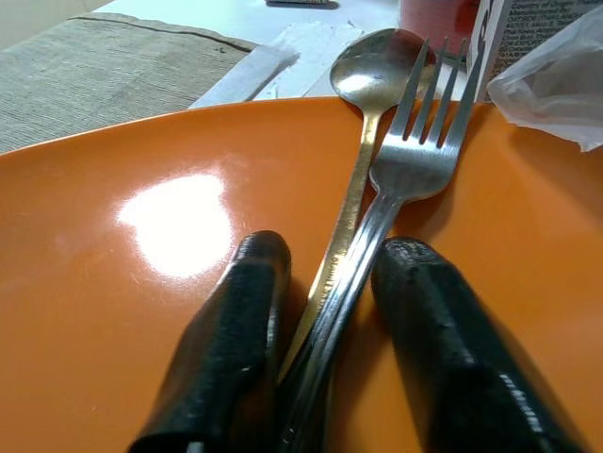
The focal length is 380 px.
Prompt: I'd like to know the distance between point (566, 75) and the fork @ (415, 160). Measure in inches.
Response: 1.8 in

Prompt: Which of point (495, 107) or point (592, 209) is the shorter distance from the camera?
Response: Point (592, 209)

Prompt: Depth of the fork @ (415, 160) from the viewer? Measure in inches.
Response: 4.9 in

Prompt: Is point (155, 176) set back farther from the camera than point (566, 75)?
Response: Yes

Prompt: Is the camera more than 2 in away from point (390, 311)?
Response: Yes

